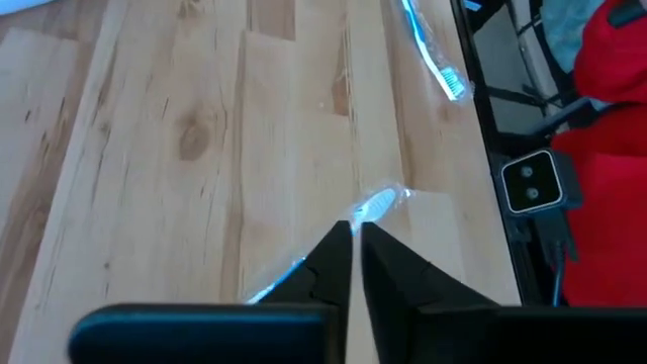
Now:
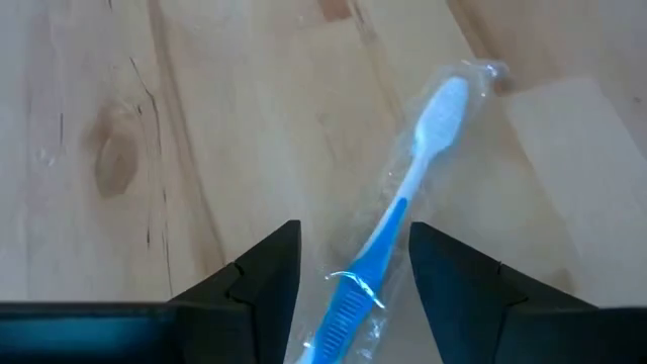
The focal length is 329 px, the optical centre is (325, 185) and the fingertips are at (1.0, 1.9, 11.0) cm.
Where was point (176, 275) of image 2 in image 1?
[213, 218]
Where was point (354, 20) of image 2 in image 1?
[348, 118]
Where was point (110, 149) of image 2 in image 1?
[193, 132]
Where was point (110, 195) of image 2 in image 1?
[185, 159]
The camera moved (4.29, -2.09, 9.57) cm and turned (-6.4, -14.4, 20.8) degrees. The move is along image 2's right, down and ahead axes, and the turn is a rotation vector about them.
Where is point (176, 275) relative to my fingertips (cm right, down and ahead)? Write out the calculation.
In image 1: (213, 218)
Lens distortion: small
With the camera's turn undone = (213, 218) rotated by (6.4, 14.4, -20.8) degrees = (310, 202)
Shift in x = 310 - 176 = 134 px
Pixels from centre = 310 - 325 = -15 px
Depth = (focal length * move right - pixels from centre * move ahead) / shift = (329 * 4.29 - (-15) * 9.57) / 134 = (1411.41 - (-143.55)) / 134 = 1554.96 / 134 = 11.6 cm
Right of the camera = (x - centre x) * depth / focal length = (176 - 325) * 11.6 / 329 = -5.3 cm
Down from the camera = (y - centre y) * depth / focal length = (275 - 185) * 11.6 / 329 = 3.2 cm
Offset = (right, down, depth) - fingertips = (-5.3, 3.2, 11.6) - (1.0, 1.9, 11.0) = (-6.3, 1.3, 0.6) cm
Between the fingers? no
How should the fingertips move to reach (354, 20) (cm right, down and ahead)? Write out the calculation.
In image 1: (348, 118)
Lens distortion: small
With the camera's turn undone = (348, 118) rotated by (6.4, 14.4, -20.8) degrees = (400, 56)
Shift in x = 400 - 354 = 46 px
Pixels from centre = 400 - 325 = 75 px
Depth = (focal length * move right - pixels from centre * move ahead) / shift = (329 * 4.29 - 75 * 9.57) / 46 = (1411.41 - 717.75) / 46 = 693.66 / 46 = 15.1 cm
Right of the camera = (x - centre x) * depth / focal length = (354 - 325) * 15.1 / 329 = 1.3 cm
Down from the camera = (y - centre y) * depth / focal length = (20 - 185) * 15.1 / 329 = -7.6 cm
Offset = (right, down, depth) - fingertips = (1.3, -7.6, 15.1) - (1.0, 1.9, 11.0) = (0.3, -9.5, 4.1) cm
Between the fingers? no
